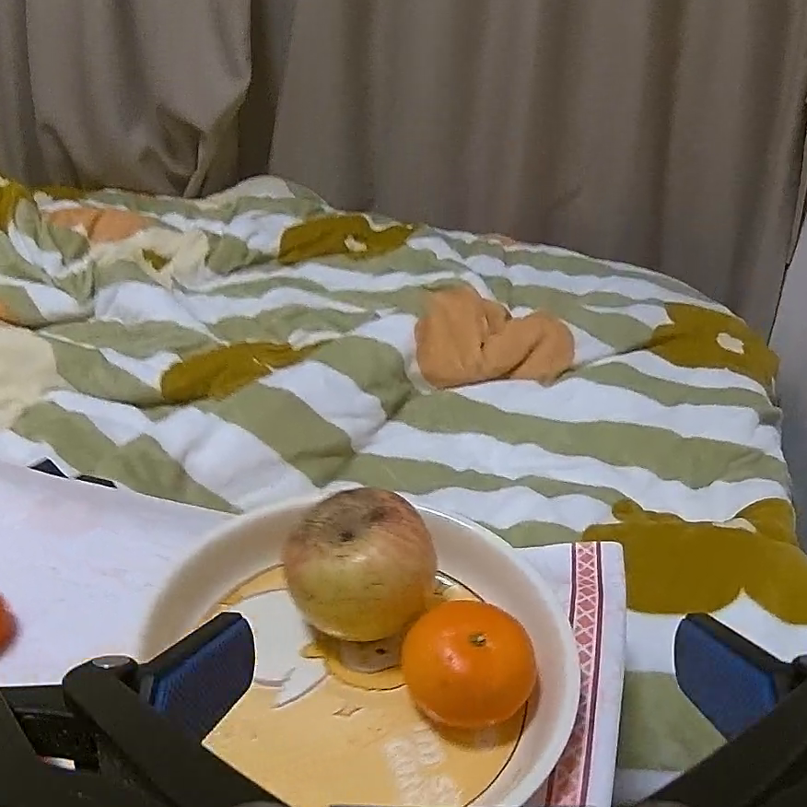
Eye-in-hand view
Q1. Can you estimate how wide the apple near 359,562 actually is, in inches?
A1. roughly 2.7in

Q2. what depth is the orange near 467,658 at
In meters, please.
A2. roughly 0.273m

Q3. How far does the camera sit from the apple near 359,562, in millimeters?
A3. roughly 286mm

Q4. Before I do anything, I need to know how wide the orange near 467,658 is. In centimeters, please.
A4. roughly 5.5cm

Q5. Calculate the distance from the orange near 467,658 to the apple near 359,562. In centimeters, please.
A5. roughly 6.0cm

